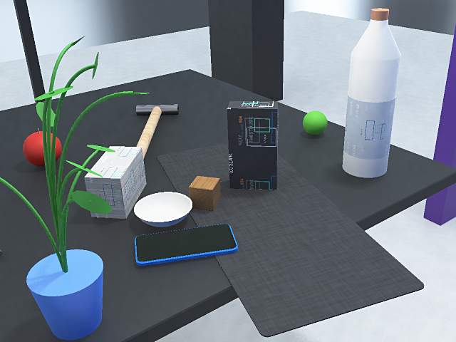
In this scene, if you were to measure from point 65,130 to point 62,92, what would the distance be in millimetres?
766

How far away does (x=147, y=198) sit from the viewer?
2.931 ft

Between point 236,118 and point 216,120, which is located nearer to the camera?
point 236,118

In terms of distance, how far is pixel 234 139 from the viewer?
913mm

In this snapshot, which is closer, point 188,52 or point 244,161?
point 244,161

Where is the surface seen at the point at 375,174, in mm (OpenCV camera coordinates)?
(288, 6, 984)

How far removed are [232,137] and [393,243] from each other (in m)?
1.294

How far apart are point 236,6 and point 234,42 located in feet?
0.781

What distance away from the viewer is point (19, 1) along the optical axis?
2.648m

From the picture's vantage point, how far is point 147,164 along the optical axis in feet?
3.523

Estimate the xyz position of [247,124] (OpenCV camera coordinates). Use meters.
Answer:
(0.035, -0.083, 0.896)

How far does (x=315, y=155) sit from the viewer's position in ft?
3.556

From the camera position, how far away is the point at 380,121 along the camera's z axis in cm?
93.4

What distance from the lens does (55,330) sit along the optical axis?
2.046ft

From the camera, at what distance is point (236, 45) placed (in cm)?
335.4

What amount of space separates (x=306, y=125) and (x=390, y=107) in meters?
0.263

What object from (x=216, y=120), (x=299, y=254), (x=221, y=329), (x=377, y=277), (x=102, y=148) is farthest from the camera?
(x=221, y=329)

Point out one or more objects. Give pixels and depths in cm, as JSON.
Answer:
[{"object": "hammer", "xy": [152, 121], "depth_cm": 123.2}, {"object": "bowl", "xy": [163, 209], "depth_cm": 89.6}]
